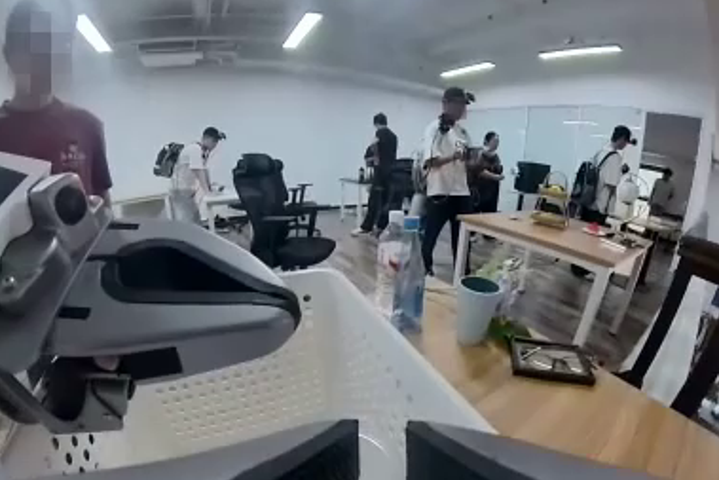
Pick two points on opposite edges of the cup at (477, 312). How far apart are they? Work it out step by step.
Real size ≈ 12.9 cm
Endpoints: (474, 344), (481, 278)
Apparent size = √((481 - 474)² + (344 - 278)²) = 66 px
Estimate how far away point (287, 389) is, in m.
0.314
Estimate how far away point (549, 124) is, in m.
4.044
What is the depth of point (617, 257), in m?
1.142
